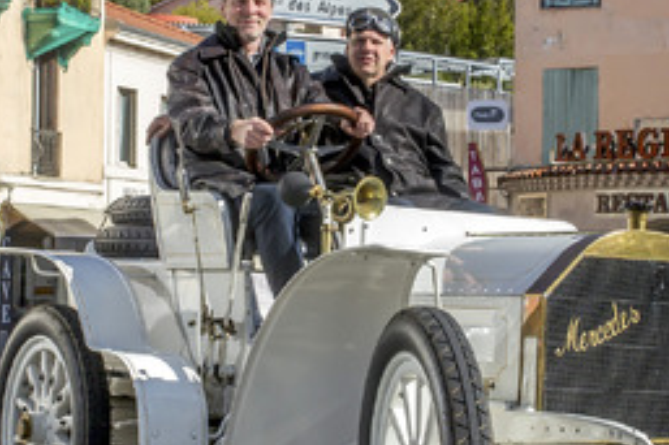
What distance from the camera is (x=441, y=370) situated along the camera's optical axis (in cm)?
463

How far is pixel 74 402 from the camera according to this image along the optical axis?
667cm

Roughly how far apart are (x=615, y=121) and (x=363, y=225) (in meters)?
25.4

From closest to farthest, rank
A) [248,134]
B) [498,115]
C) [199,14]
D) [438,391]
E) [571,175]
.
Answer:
[438,391] → [248,134] → [498,115] → [571,175] → [199,14]

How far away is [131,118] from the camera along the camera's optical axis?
1692 inches

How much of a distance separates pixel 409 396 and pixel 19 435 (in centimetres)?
255

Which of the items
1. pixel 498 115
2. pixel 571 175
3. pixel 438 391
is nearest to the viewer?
pixel 438 391

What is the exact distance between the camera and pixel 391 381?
5024 millimetres

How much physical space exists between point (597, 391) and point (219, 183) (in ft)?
5.97

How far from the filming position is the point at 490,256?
5.56m

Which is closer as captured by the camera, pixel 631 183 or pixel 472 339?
pixel 472 339

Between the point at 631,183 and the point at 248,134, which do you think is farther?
the point at 631,183

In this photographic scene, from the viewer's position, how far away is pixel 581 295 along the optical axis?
5261 millimetres

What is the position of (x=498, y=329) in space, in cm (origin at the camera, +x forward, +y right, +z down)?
(532, 49, 32)

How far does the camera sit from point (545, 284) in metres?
5.23

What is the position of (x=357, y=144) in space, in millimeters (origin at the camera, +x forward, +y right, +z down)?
(6522, 85, -283)

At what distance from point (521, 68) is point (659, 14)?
2610 millimetres

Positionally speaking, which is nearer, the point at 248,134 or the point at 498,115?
the point at 248,134

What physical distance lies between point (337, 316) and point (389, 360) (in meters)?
0.62

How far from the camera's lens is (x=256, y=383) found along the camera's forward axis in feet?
18.7

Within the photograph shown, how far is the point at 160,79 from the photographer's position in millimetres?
44268

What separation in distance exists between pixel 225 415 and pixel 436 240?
1093 mm

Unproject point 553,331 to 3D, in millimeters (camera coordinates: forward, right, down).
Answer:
(5209, 634, 317)
